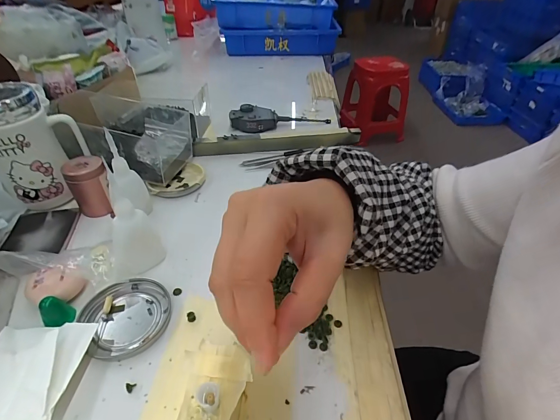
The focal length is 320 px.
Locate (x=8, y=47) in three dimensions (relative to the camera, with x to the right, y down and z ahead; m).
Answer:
(-0.578, -0.345, 0.687)

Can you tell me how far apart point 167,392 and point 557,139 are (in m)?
0.338

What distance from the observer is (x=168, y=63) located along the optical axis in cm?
88.4

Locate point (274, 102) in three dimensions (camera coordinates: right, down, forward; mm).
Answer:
(-20, -402, 1201)

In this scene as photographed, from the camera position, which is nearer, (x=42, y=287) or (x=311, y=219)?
(x=311, y=219)

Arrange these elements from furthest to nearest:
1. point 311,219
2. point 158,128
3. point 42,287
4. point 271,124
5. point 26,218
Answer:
1. point 271,124
2. point 158,128
3. point 26,218
4. point 42,287
5. point 311,219

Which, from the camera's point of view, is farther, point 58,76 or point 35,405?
point 58,76

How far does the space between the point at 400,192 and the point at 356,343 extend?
0.135 m

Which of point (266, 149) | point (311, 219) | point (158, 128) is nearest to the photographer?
point (311, 219)

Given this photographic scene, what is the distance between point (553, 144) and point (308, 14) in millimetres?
883

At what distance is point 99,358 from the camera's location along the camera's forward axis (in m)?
0.256

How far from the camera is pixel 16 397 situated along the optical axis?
0.746 ft

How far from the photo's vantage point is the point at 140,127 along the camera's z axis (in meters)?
0.488

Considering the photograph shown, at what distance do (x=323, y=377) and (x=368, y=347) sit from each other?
0.048 meters

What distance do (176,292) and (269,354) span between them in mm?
202

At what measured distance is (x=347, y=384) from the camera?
24.7cm

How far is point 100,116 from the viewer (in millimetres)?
505

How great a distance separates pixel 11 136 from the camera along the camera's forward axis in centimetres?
34.9

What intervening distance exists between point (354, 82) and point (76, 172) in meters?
2.261

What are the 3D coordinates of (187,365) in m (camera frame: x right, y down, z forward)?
(-0.067, 0.112, 0.226)

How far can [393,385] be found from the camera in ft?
0.800

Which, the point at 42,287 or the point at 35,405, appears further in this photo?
the point at 42,287

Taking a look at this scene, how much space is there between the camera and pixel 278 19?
95.7 cm
